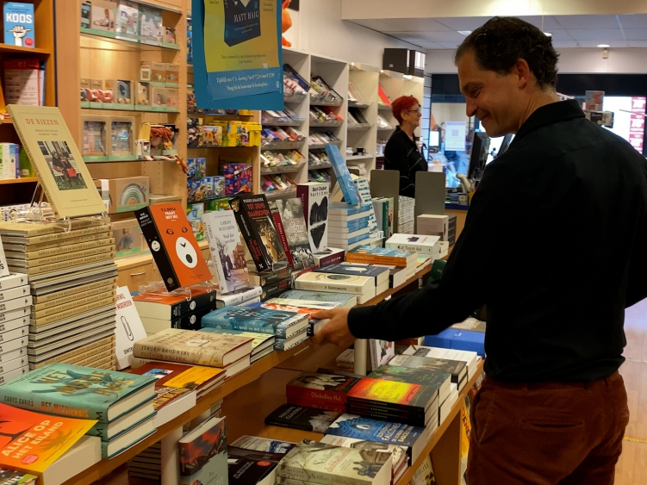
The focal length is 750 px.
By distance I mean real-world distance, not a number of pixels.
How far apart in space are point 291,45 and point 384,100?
2.30 meters

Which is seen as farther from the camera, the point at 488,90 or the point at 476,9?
the point at 476,9

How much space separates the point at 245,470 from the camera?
2.04 m

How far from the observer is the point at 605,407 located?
168 cm

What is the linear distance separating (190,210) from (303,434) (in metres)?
3.67

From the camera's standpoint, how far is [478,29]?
1.71 m

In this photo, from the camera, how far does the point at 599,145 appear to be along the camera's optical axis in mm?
1612

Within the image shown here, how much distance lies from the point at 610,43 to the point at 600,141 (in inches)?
435

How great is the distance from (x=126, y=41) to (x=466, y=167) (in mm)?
10246

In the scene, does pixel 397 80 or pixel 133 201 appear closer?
pixel 133 201

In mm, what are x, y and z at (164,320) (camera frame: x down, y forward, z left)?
(213, 2085, 434)

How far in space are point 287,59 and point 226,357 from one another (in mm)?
6005

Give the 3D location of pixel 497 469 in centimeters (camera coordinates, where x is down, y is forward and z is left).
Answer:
(52, 172, -40)

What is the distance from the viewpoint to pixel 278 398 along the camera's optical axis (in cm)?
274

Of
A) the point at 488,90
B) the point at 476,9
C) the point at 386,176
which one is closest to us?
the point at 488,90

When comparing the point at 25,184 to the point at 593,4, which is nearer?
the point at 25,184

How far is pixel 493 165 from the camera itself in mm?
1604

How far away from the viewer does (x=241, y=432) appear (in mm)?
2458

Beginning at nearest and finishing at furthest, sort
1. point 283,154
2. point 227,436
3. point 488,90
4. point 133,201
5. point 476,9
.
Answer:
point 488,90, point 227,436, point 133,201, point 283,154, point 476,9

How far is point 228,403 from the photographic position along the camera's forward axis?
2.65 m

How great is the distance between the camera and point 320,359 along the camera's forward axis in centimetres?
317

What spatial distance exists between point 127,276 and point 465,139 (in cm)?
1055

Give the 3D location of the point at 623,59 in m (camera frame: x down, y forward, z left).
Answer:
(-3.08, 12.38, -5.02)
